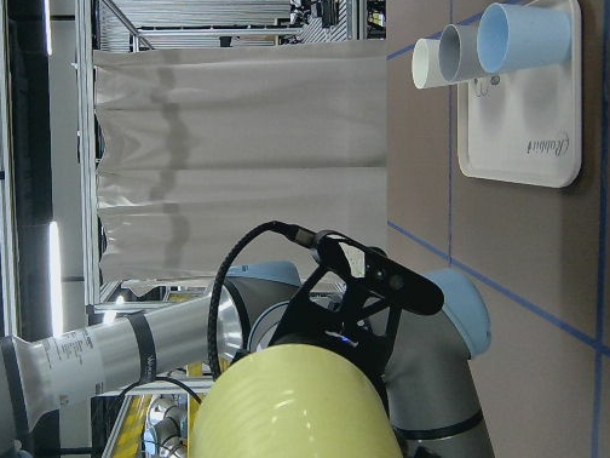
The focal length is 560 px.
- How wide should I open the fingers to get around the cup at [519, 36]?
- 6.5 centimeters
